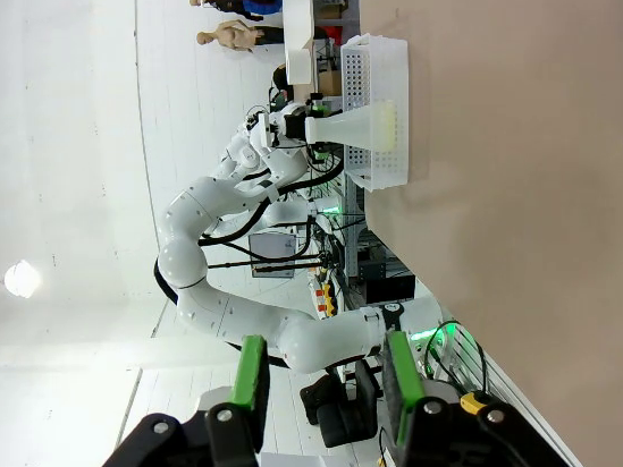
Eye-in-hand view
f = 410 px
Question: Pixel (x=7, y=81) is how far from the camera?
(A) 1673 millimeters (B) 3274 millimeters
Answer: B

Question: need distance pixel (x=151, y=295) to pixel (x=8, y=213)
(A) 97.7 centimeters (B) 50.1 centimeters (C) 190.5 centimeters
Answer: C

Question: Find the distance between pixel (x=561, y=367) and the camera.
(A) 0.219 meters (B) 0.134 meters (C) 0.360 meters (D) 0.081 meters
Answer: C

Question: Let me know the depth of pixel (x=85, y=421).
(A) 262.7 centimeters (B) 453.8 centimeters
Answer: A

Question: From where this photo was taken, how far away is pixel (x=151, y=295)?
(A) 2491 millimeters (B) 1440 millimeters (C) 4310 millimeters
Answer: C

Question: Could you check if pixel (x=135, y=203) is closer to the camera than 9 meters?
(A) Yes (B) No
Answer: A

